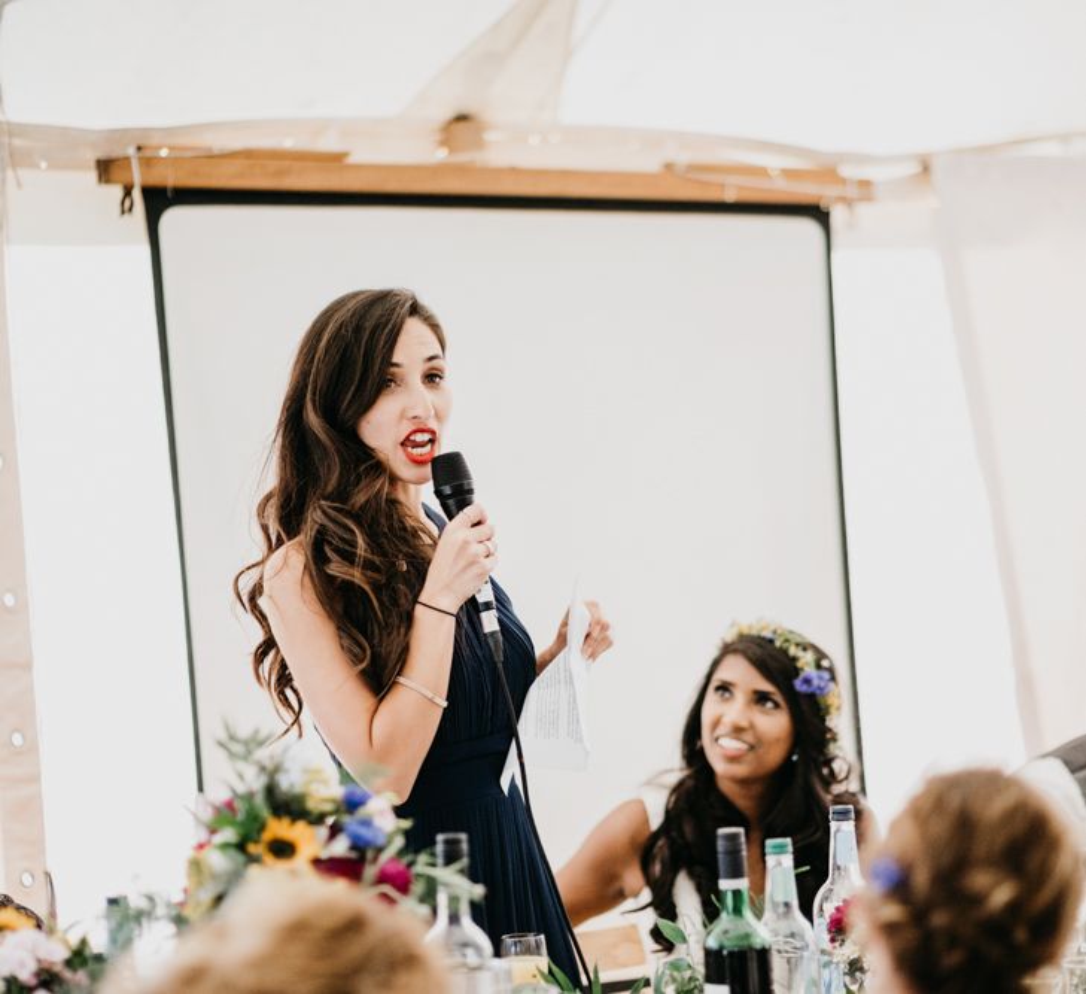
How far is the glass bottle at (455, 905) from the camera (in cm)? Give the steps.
Edge pixels: (439, 833), (469, 970)
Physical size ≈ 14.6 cm
Apparent size = sqrt((469 - 439)^2 + (970 - 833)^2) = 140 px
Focal length ≈ 2880 px
Distance from the camera = focal length * physical size / apparent size = 2880 * 14.6 / 140 = 300.3 cm
